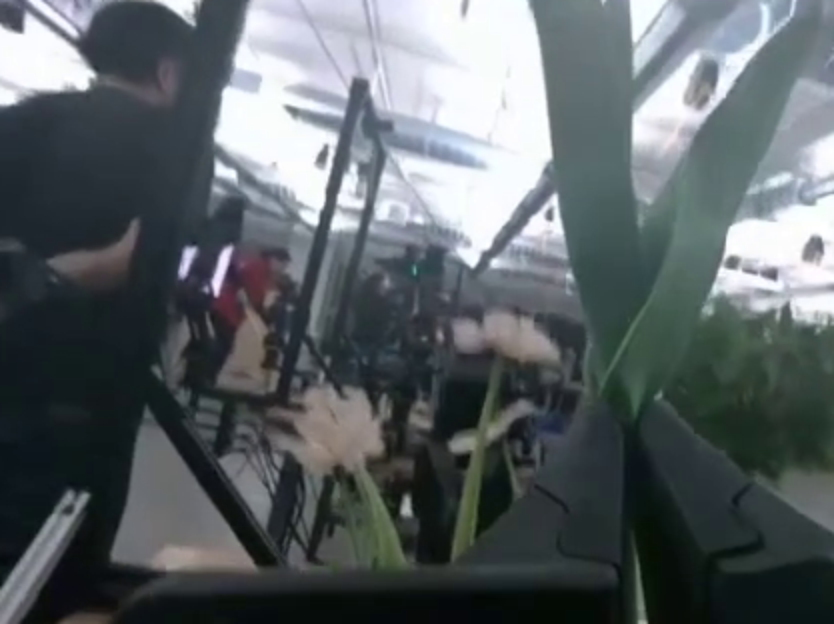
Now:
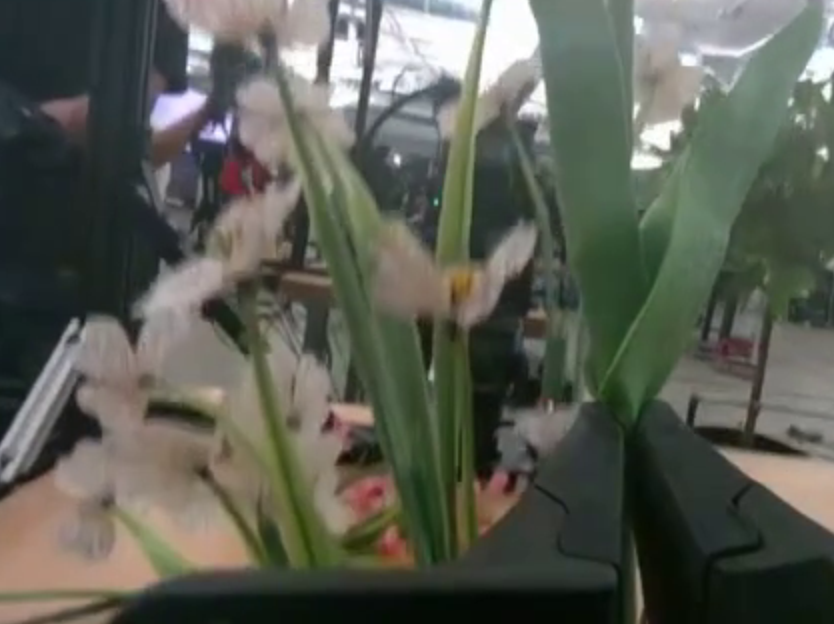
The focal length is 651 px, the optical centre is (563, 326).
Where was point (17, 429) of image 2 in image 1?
[0, 602]
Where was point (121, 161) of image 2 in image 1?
[143, 341]
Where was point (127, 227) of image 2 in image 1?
[139, 400]
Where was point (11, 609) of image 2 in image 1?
out of view
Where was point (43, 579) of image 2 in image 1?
out of view
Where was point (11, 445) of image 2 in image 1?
out of view
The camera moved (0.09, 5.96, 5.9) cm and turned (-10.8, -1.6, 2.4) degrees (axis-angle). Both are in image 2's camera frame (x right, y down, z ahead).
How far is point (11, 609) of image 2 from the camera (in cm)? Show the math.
In image 1: out of view, so can't triangulate
Depth by eye ≈ 36.6 cm
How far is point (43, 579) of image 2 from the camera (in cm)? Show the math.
In image 1: out of view, so can't triangulate
Depth by eye ≈ 39.6 cm
